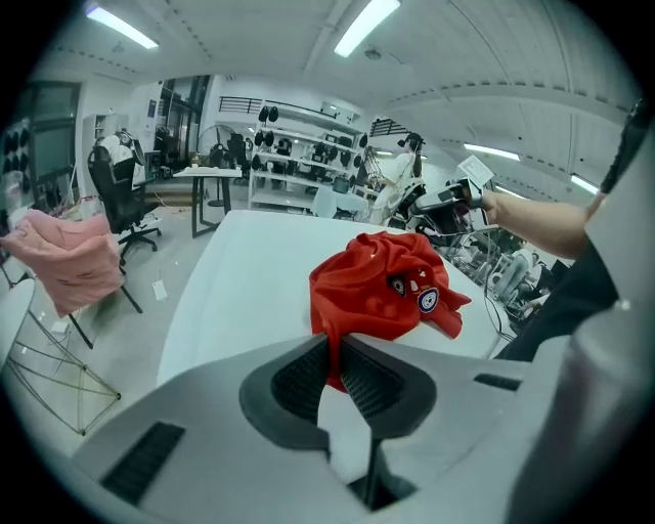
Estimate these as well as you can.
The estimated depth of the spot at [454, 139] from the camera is 2.7 m.
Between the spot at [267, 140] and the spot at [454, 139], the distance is 4.5 m.
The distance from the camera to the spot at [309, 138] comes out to 2.3 m.
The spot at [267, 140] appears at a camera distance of 2.1 m.
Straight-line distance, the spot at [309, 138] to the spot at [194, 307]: 3.1 m.
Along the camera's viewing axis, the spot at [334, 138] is 2.5 m out.
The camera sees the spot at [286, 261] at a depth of 0.3 m.
